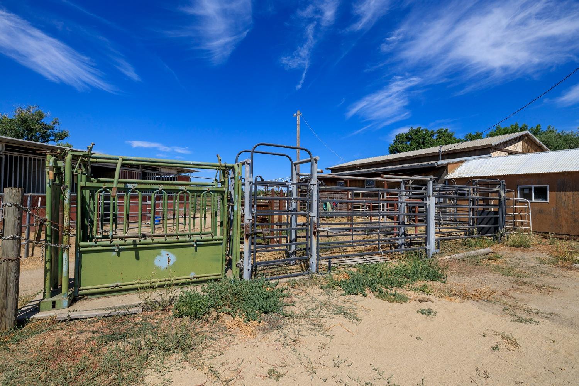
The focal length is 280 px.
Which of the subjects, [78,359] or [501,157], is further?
[501,157]

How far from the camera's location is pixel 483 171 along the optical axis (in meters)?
15.5

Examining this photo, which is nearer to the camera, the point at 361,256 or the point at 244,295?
the point at 244,295

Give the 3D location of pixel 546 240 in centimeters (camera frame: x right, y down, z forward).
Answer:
(1059, 196, 1161)

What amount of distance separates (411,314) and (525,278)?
403cm

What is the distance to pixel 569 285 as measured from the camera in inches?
235

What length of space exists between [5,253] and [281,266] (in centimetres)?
475

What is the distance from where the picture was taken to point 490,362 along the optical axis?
10.4 feet

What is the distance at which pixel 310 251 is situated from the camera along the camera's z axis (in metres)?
6.24

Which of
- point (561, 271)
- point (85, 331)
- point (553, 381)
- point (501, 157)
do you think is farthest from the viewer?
point (501, 157)

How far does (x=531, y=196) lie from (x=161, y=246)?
52.5ft

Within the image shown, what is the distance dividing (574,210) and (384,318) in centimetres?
1300

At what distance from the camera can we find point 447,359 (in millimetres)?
3219

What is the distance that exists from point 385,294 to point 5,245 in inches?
225

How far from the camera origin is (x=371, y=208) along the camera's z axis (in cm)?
1183

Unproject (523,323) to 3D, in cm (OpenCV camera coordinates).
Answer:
(342, 190, 412)

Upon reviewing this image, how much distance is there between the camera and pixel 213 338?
3572mm

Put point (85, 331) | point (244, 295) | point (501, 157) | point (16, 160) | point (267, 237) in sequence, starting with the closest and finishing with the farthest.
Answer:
point (85, 331)
point (244, 295)
point (267, 237)
point (16, 160)
point (501, 157)

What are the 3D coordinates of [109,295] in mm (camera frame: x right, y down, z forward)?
(-2938, 1676, 4613)

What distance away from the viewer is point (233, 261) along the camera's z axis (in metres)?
5.44

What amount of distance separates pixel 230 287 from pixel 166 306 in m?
1.00

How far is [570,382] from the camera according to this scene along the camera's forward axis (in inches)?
111
